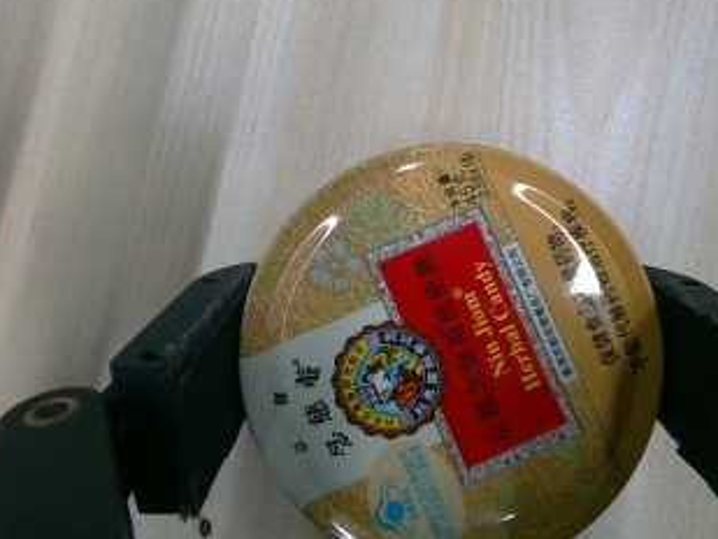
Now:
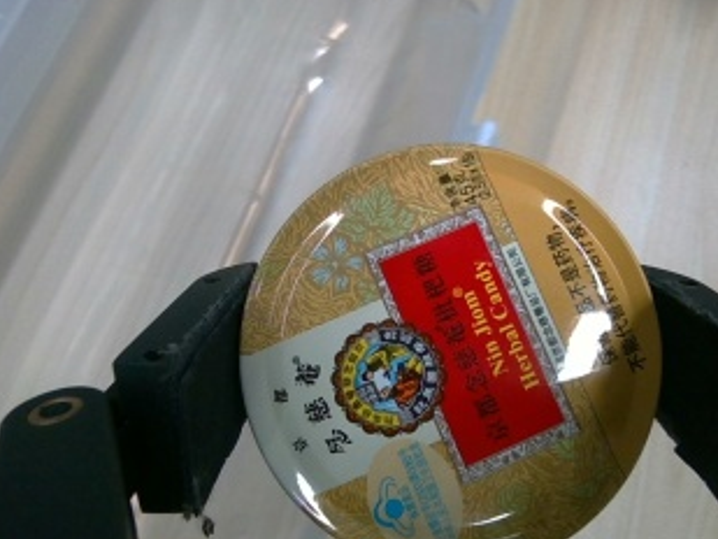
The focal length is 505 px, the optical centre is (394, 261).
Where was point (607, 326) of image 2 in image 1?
moved
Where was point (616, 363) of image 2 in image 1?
moved
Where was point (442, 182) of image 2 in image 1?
moved
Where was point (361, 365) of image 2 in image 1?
moved
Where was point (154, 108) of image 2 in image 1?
out of view
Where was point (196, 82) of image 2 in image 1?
out of view
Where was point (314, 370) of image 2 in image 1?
moved
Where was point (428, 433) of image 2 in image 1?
moved
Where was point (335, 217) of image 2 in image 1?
moved
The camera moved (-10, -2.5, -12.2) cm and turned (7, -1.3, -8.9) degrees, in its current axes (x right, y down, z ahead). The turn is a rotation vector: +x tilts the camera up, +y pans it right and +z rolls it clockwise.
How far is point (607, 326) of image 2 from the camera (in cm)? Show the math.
In image 1: it moved, so can't triangulate
Depth ≈ 7.8 cm
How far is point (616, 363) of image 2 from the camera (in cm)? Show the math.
In image 1: it moved, so can't triangulate
Depth ≈ 7.7 cm
